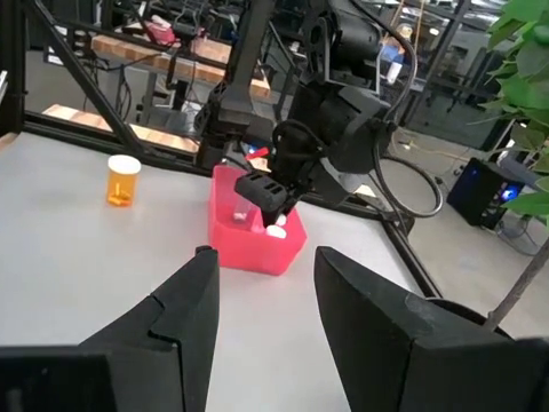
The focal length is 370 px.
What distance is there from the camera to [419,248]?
2.527 metres

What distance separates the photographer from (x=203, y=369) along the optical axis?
0.080 meters

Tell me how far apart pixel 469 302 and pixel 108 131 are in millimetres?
2125

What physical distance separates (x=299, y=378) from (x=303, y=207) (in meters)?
0.380

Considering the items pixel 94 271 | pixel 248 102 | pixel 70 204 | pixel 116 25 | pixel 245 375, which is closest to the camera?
pixel 245 375

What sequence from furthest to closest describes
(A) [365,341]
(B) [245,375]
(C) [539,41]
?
(B) [245,375] → (C) [539,41] → (A) [365,341]

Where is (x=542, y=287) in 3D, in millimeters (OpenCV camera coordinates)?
(1752, 537, 2613)

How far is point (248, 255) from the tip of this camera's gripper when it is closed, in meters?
0.386

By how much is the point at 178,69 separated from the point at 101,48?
34.2cm

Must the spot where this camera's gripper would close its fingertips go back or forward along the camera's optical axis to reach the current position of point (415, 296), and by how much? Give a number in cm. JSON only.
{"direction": "back", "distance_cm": 3.3}

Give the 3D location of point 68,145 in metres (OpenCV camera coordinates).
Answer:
(-0.370, -0.108, 0.634)

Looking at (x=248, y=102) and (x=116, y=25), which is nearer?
(x=248, y=102)

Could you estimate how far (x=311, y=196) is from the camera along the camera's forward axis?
74.4cm

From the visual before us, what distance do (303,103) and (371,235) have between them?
1.202ft

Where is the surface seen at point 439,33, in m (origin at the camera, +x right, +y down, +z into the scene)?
(1.875, -1.966, 4.410)

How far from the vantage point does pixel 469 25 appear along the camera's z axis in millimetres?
4392

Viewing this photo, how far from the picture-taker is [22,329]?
32.5cm

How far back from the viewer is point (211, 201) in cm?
55.6

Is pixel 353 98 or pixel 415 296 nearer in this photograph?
pixel 415 296

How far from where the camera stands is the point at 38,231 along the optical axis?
436mm

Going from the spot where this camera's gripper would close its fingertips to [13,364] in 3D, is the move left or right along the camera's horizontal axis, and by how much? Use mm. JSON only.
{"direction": "left", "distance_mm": 25}

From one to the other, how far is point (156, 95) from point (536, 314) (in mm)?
2594

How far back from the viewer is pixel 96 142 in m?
0.651

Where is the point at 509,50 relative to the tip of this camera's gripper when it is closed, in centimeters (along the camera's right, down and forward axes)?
(16.2, -12.5, 16.2)

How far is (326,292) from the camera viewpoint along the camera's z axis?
0.096 metres

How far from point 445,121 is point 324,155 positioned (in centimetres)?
491.3

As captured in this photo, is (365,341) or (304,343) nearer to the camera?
(365,341)
